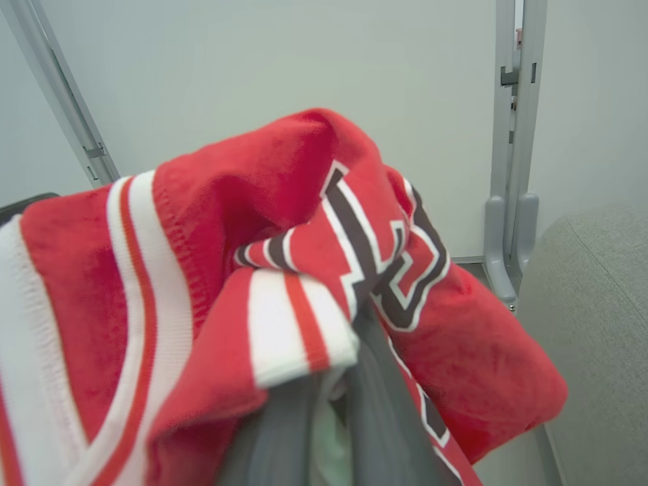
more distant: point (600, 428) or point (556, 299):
point (556, 299)
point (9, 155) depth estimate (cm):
61.4
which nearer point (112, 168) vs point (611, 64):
point (611, 64)
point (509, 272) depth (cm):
75.9
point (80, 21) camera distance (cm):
70.5
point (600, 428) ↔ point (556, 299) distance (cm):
15.0
